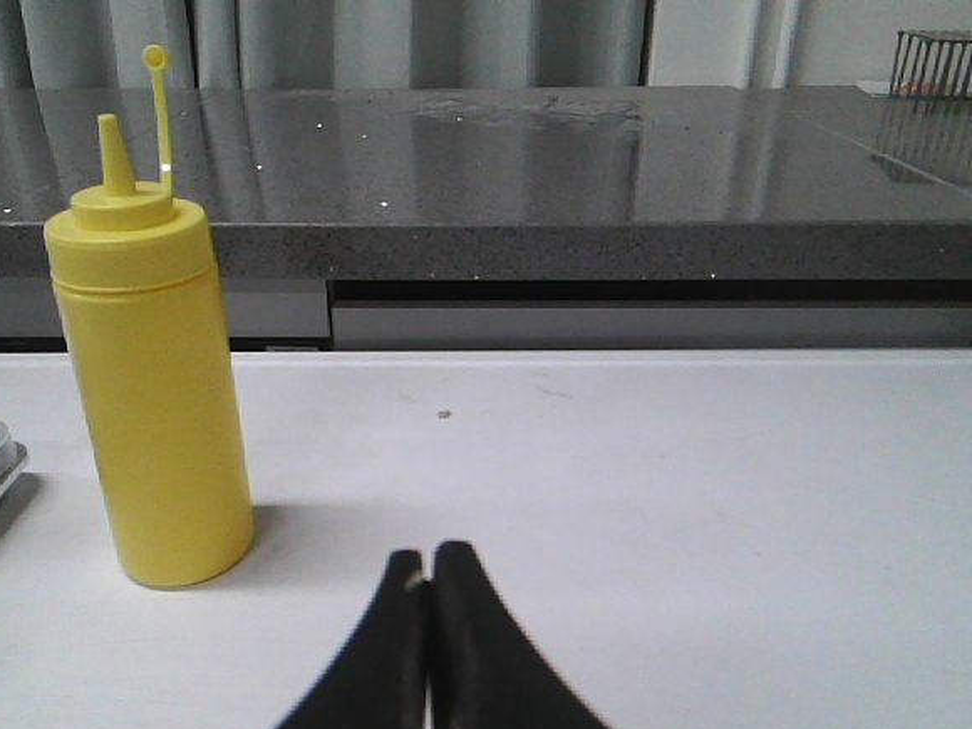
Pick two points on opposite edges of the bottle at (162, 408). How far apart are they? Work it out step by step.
Actual span ≈ 19.8 cm
Edge pixels: (101, 116), (198, 580)
Apparent span = √((198 - 101)² + (580 - 116)²) = 474 px
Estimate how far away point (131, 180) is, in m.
0.32
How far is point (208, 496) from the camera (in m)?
0.36
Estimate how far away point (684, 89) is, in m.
1.03
